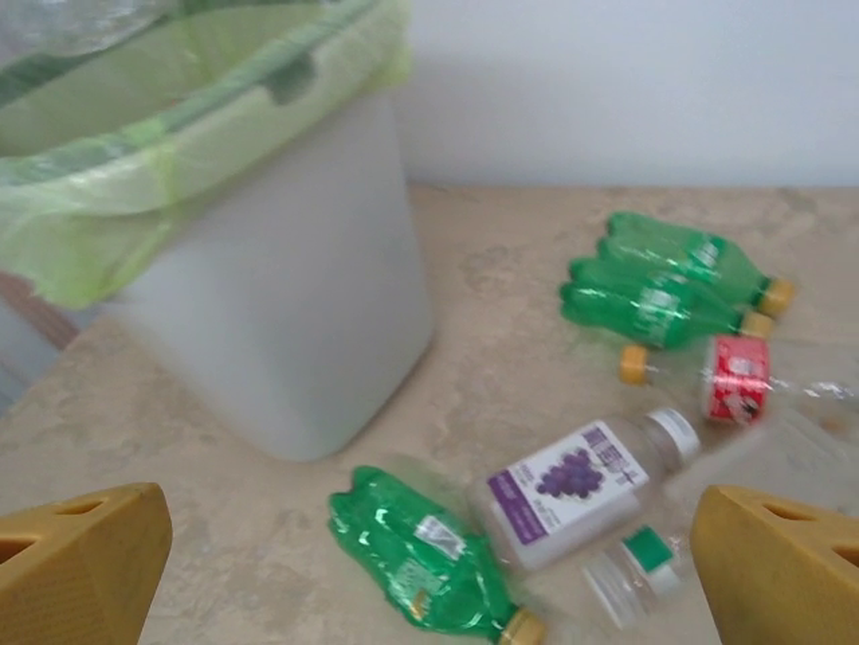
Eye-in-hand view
**In the camera's view, which way would the purple-label bottle @ (579, 487) need to slide to line up with the red-label bottle @ (738, 382): right or left?**
right

**Would pushing the purple-label bottle @ (579, 487) toward the gripper mean moving it rightward in the camera's view?**
no

**Which vertical rule-of-thirds line is the red-label bottle @ (738, 382) nearer to: right or left?**
right

